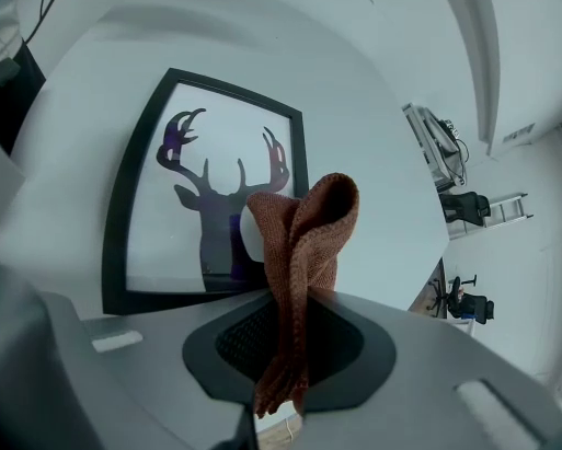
distance from camera to the surface at <198, 136> (cm): 11.3
the surface at <370, 275> farther than the surface at <207, 92> by (cm): 7.0
depth at the surface at <376, 297> (cm): 18.9
the surface at <198, 136> to the surface at <184, 114> straight line (cm): 2.5
camera range gap the surface at <350, 76> over the surface at <252, 242> (cm): 19.2
sensor-to-surface at <184, 114> distance (cm): 10.8
